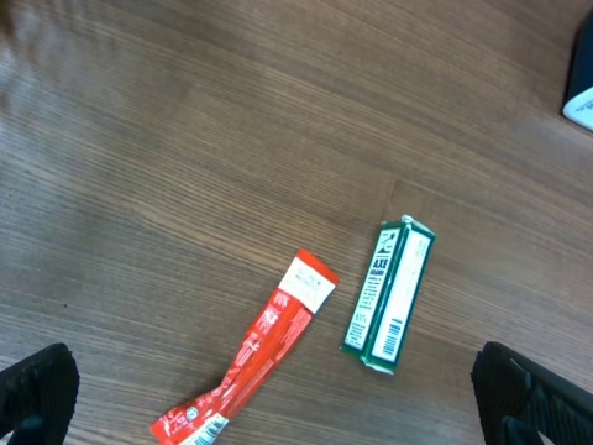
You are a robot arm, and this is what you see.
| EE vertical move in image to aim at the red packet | down |
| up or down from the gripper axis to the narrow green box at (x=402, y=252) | down |
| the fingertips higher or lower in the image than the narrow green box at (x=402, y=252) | lower |
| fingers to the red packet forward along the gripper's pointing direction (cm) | 9.0 |
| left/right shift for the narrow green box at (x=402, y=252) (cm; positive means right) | 8.2 |
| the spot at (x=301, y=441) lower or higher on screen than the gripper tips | lower |
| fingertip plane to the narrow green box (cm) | 15.7 |
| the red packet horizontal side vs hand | left |
